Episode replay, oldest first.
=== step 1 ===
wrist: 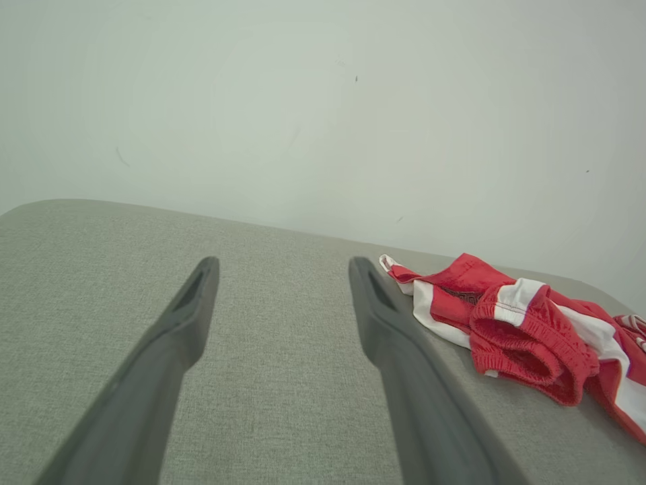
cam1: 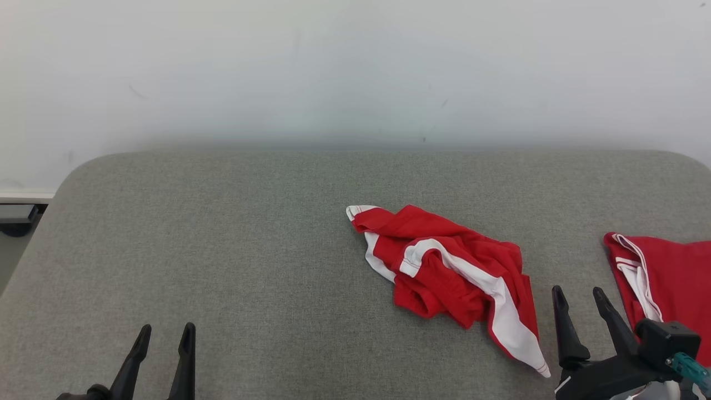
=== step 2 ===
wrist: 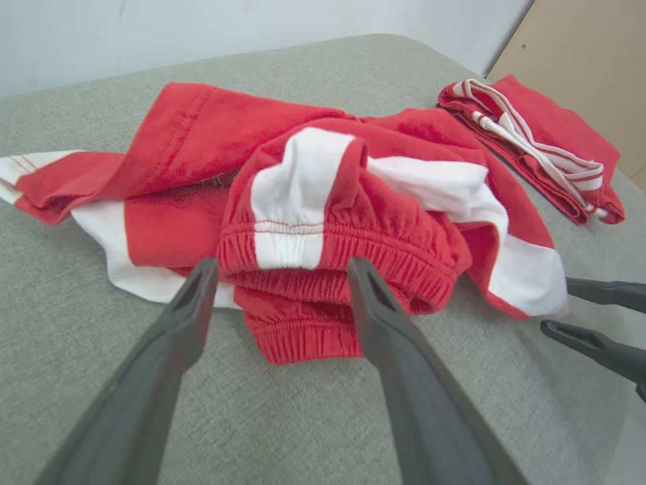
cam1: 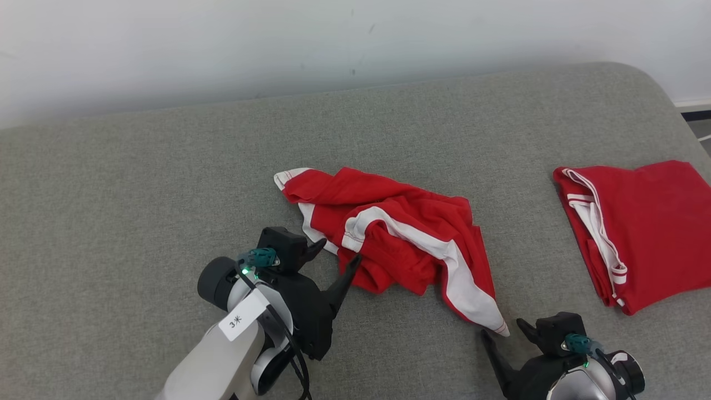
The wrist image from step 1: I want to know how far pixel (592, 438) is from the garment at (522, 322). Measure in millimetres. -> 118 mm.
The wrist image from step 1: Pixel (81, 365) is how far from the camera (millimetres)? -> 211 mm.
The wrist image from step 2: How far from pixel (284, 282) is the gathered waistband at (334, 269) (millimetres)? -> 21 mm.
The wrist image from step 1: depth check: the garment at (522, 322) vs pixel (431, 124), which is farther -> Pixel (431, 124).
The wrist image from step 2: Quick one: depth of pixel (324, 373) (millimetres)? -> 154 mm.
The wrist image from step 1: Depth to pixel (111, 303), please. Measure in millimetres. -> 263 mm.
